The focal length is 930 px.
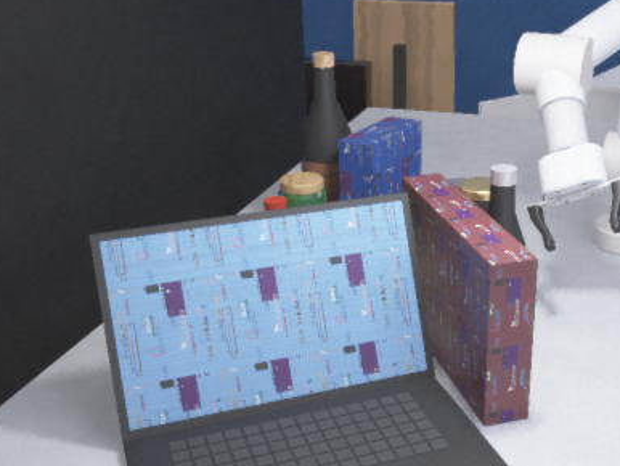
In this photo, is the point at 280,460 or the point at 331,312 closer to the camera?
the point at 280,460

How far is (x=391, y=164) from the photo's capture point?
1315 millimetres

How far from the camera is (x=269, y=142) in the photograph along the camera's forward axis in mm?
2122

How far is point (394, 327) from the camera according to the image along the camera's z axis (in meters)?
1.041

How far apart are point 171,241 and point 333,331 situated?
0.200m

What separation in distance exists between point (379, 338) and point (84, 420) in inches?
13.12

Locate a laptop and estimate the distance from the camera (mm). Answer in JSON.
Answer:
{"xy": [283, 392], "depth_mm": 1005}

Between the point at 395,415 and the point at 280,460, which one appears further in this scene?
the point at 395,415

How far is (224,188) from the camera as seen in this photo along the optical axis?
6.319 ft

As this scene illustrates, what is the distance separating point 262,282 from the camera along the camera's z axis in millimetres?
1007

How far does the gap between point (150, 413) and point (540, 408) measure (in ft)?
1.373

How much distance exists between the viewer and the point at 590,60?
1.197 meters

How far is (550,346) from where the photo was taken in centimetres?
112.5

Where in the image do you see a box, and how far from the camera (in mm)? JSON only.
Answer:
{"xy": [474, 298], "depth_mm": 953}

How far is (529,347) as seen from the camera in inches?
37.22

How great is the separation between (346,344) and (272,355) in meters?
0.084

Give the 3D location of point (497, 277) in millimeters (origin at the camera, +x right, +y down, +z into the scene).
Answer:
(185, 44, 905)

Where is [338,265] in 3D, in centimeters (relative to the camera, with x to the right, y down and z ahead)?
(3.1, 3.7, 102.9)
